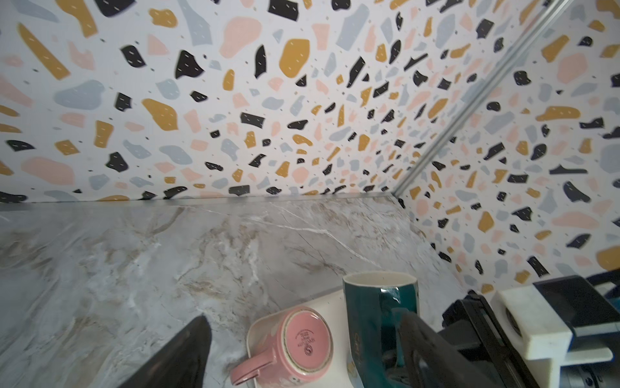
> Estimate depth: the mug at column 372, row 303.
Maybe 23 centimeters.
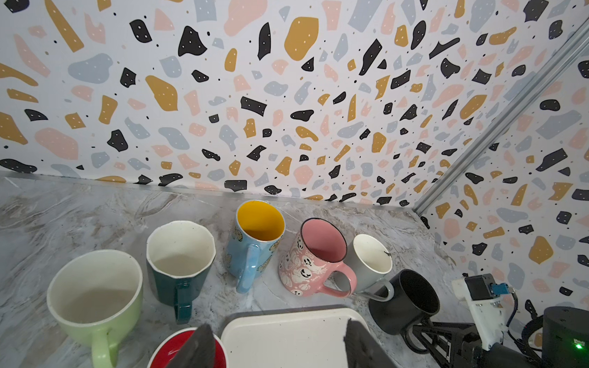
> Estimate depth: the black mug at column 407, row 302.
Maybe 41 centimeters.
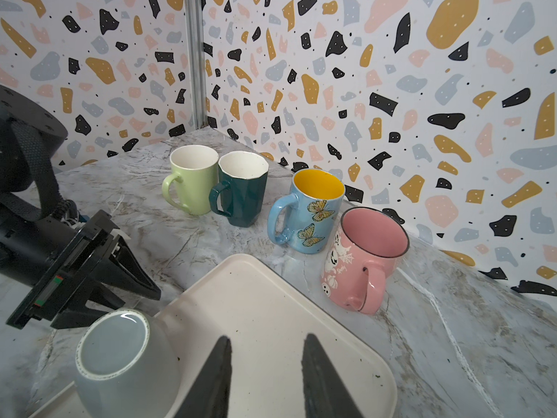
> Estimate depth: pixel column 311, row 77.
Maybe 54 centimeters.
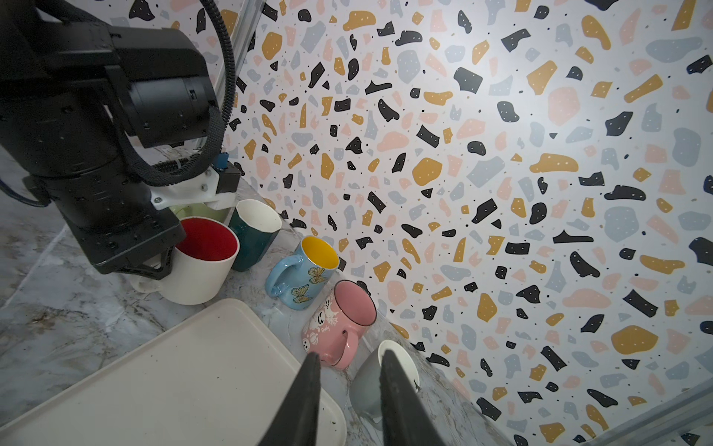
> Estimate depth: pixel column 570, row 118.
Maybe 47 centimeters.
